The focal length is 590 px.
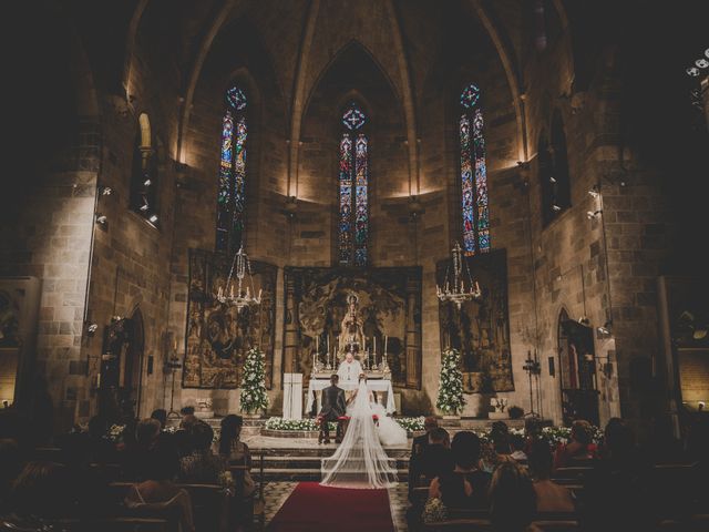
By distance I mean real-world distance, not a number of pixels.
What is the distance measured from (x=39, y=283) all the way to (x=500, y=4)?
15.7 metres

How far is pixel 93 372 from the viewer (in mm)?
13133

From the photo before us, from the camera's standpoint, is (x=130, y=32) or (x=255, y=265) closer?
(x=130, y=32)

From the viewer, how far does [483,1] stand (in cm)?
1878

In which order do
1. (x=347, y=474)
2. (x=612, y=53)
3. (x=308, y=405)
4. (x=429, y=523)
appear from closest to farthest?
(x=429, y=523) < (x=347, y=474) < (x=612, y=53) < (x=308, y=405)

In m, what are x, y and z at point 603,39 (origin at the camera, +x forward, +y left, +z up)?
(13.52, -5.67, 5.17)

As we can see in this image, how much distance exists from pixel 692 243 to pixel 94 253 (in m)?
13.1

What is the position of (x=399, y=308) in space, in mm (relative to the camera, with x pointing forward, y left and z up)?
(20625, -1561, -1484)

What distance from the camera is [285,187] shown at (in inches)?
859

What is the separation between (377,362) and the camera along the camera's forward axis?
65.8ft

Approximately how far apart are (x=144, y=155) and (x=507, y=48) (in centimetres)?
1178

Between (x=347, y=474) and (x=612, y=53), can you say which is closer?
(x=347, y=474)

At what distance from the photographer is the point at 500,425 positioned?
6.64 meters

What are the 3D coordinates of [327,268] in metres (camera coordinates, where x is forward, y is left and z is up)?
(21.00, 0.96, -0.10)

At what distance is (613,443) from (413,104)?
18317 millimetres

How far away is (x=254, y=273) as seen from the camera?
2006cm

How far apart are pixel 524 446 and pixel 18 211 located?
1186 cm

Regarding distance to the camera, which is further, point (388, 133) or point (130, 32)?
point (388, 133)

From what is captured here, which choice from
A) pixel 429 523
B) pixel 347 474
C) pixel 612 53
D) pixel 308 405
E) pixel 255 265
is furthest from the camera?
pixel 255 265

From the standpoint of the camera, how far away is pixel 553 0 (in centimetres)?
1466

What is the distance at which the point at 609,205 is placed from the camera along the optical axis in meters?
13.0

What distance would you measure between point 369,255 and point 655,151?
10835 mm

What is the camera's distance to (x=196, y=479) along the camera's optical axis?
5.82m
